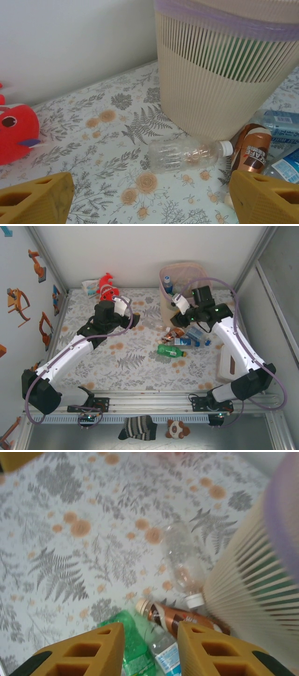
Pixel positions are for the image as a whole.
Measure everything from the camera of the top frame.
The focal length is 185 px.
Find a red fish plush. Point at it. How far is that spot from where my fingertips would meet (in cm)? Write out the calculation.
Where the fingertips would meet: pixel (151, 180), depth ≈ 9.3 cm
Red fish plush: pixel (14, 130), depth ≈ 34.8 cm
Forward = object depth − fingertip depth = 34.8 − 9.3 = 25.5 cm
Right of the fingertips ≈ -25.7 cm
Down from the fingertips ≈ 0.1 cm
Straight-line distance = √(forward² + right² + down²) = √(25.5² + (-25.7)² + 0.1²) = 36.2 cm
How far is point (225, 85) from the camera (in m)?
0.264
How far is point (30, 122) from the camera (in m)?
0.375
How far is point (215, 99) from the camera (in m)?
0.297
